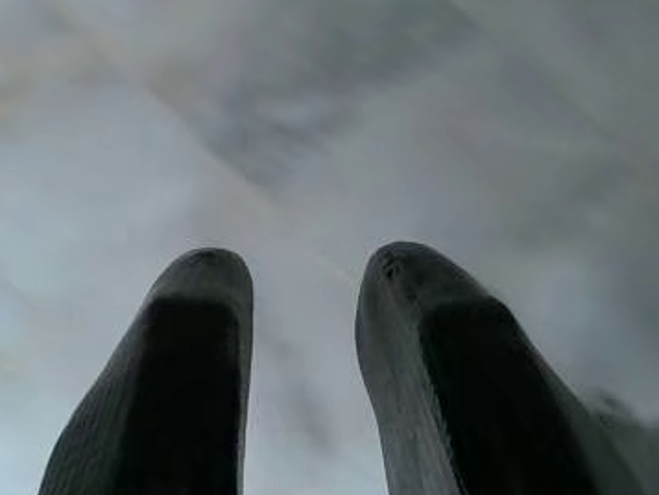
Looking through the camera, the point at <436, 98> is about 77.7 cm away.
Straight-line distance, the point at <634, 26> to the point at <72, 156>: 61.5 cm.
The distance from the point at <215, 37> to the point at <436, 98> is 23.9 cm.
